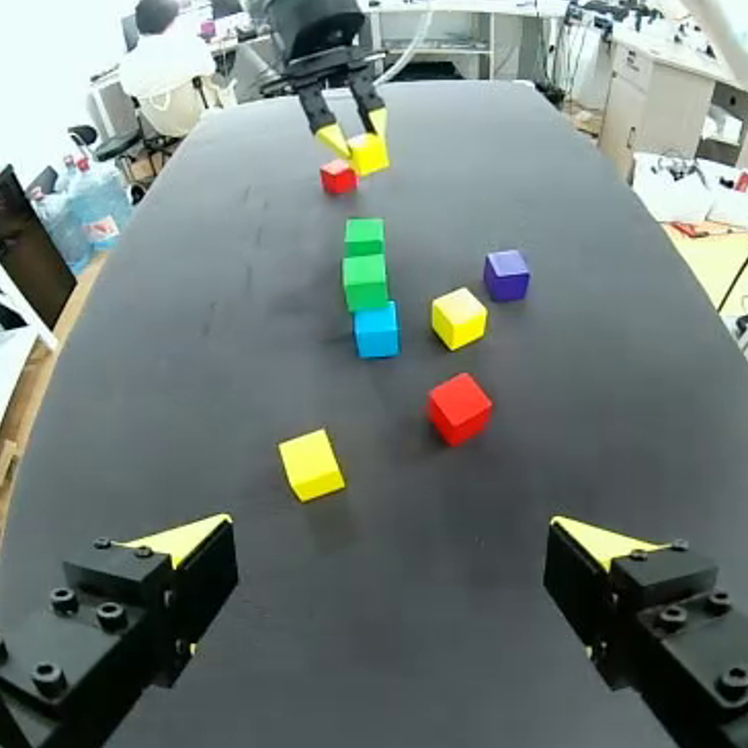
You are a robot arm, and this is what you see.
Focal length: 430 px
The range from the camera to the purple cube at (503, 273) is 13.3 in.
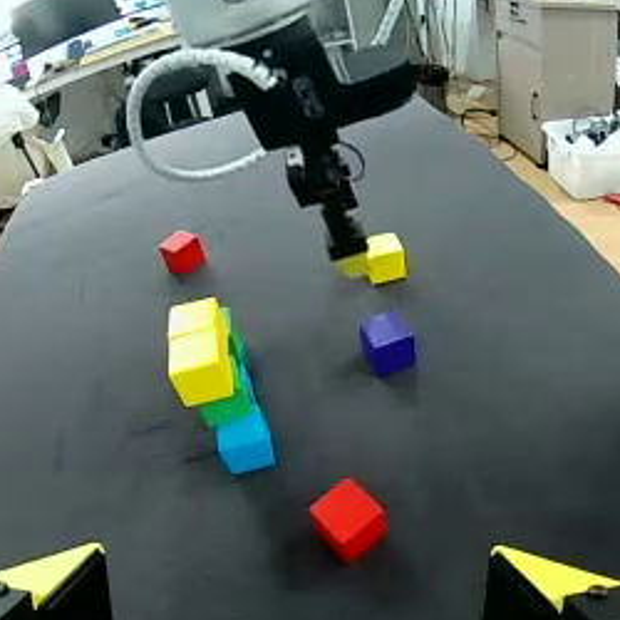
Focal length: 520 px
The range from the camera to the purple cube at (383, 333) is 14.2 in.
